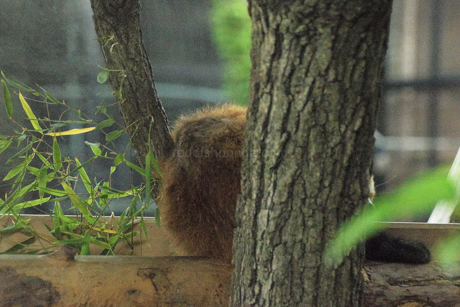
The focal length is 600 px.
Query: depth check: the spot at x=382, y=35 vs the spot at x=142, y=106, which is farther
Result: spot at x=142, y=106
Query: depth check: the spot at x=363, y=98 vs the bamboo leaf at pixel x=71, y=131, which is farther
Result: bamboo leaf at pixel x=71, y=131
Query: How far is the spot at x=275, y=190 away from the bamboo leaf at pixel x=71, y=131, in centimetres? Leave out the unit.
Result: 46.8
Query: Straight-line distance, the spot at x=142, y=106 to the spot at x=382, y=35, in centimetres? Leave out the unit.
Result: 44.9
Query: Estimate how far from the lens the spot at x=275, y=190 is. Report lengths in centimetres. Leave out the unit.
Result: 77.8
